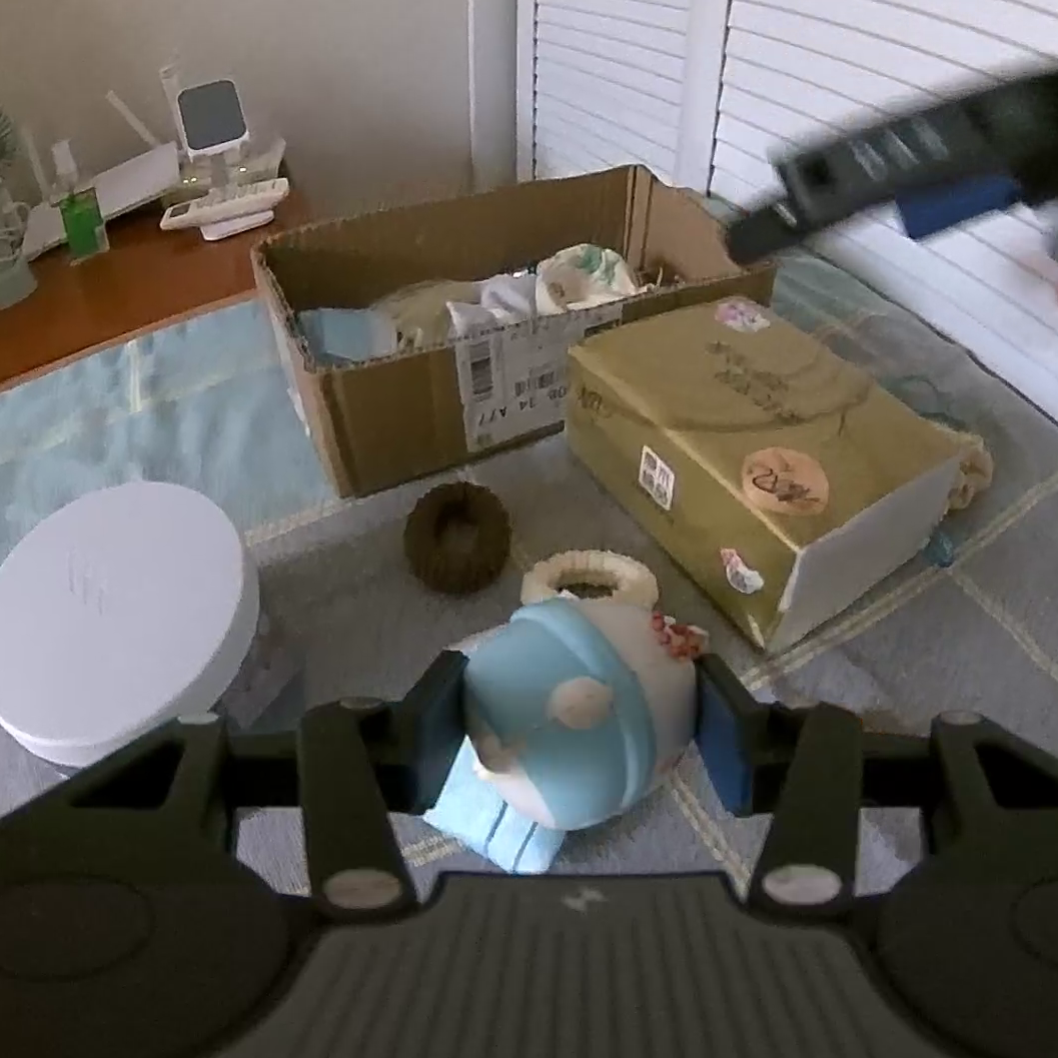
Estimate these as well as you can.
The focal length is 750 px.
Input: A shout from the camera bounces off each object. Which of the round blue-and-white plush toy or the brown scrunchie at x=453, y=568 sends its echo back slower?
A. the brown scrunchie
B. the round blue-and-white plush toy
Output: A
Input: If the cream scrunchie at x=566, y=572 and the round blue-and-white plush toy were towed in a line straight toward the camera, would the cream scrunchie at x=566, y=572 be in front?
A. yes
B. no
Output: B
